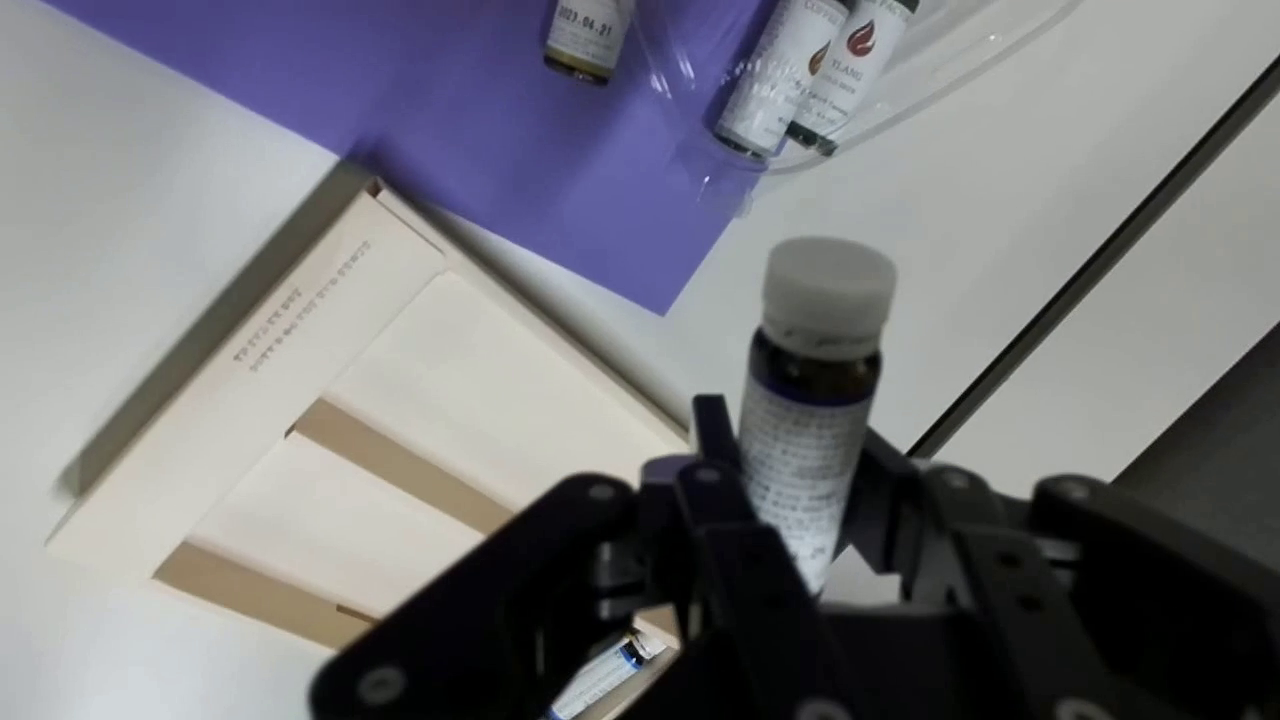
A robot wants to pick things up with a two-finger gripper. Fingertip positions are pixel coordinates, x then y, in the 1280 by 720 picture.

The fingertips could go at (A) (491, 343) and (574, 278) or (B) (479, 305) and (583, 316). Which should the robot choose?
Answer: A

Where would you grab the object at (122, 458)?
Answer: [[214, 266], [350, 388]]

